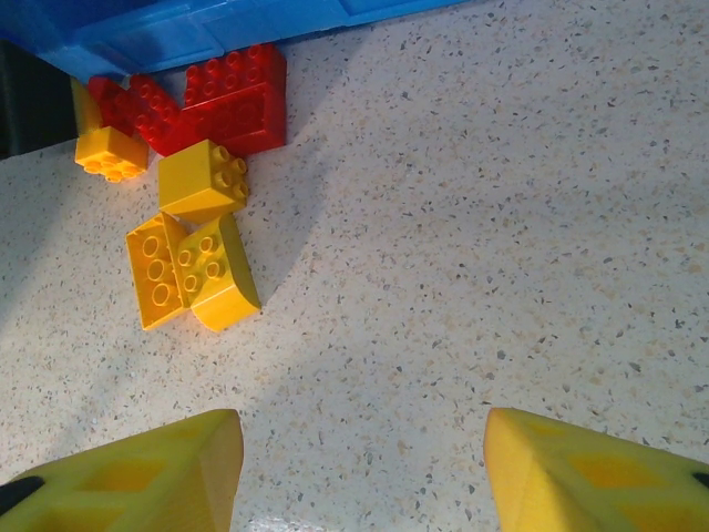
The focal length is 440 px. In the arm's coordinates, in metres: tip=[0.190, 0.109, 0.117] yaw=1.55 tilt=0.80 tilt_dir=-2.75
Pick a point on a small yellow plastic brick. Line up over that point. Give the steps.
Small yellow plastic brick: pixel (203, 187)
Spot straight below the gripper: (457, 407)
Offset right in the image: about -0.122 m
Offset up in the image: about 0.114 m
Image right, in the arm's axes = (cos(yaw), sin(yaw)) = (cos(1.55), sin(1.55)) = (0.021, 1.000)
Image up, in the arm's axes = (-sin(yaw), cos(yaw)) = (-1.000, 0.021)
Move = offset right * image right + offset up * image up = -0.122 * (0.021, 1.000) + 0.114 * (-1.000, 0.021) = (-0.117, -0.120) m
Target = tip + move = (0.190, 0.109) + (-0.117, -0.120) = (0.073, -0.011) m
Length of the move = sqrt((-0.117)^2 + (-0.120)^2) = 0.168 m
Already lined up (within 0.02 m)? 0.168 >= 0.02, so no
